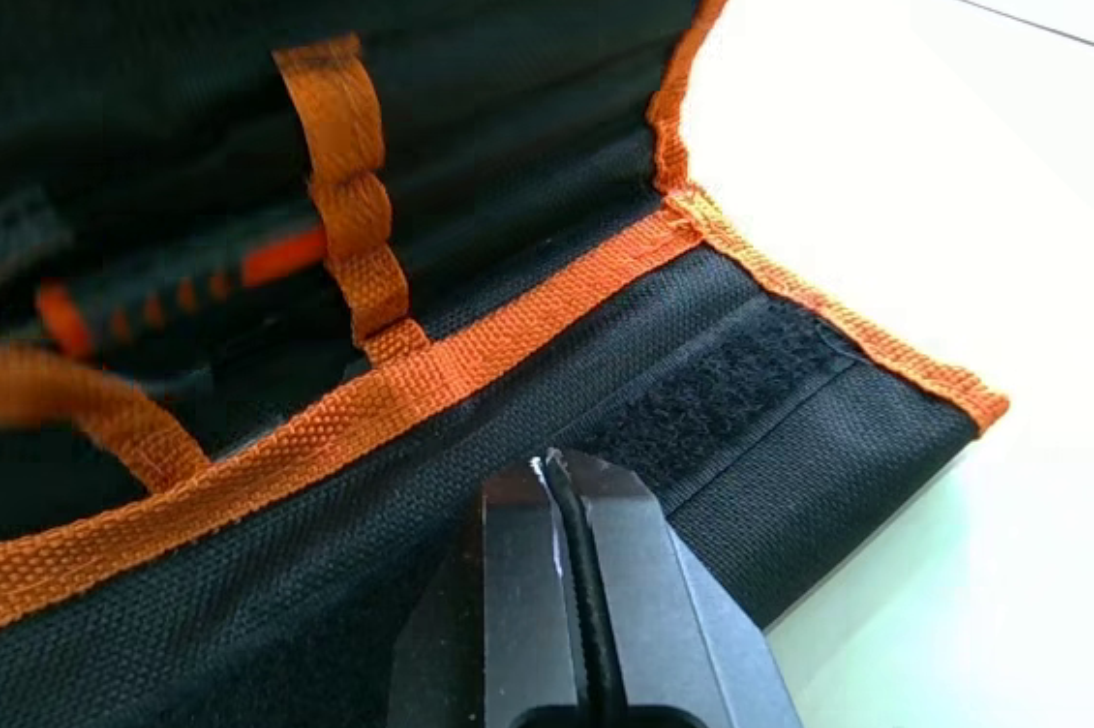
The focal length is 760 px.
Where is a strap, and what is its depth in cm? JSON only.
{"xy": [330, 88], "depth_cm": 8.8}
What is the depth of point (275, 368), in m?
0.107
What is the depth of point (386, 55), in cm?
9.0
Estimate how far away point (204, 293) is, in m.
0.096
